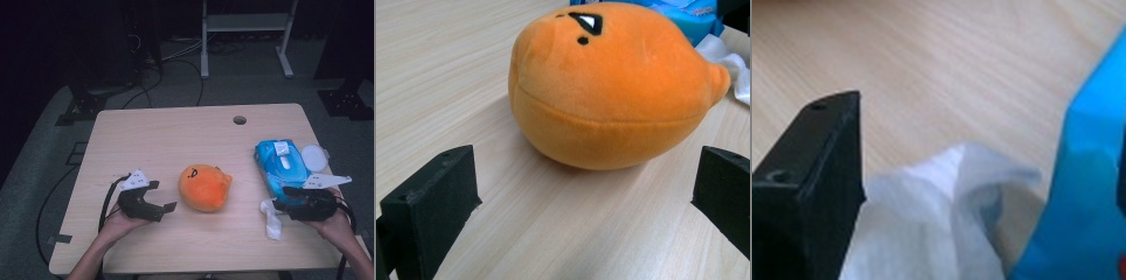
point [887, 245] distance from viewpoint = 5.0in
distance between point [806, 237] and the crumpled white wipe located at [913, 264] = 2.4in
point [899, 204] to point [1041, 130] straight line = 3.0in
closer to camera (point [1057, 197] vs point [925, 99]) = point [1057, 197]
